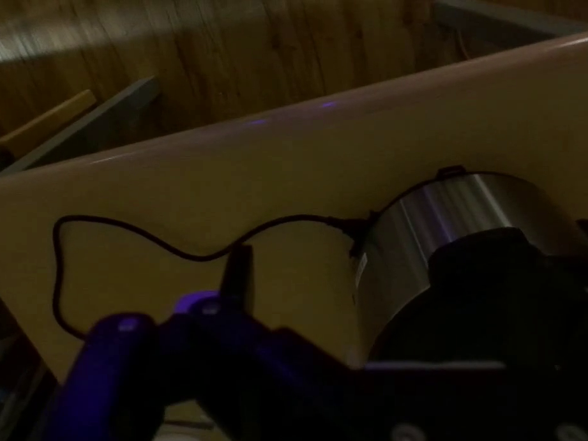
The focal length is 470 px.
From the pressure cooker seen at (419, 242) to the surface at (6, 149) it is 0.871 m.
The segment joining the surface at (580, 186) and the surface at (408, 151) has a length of 0.228 m.
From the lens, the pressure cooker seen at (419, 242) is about 0.473 m away.
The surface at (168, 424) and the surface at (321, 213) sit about 0.488 m from each other.
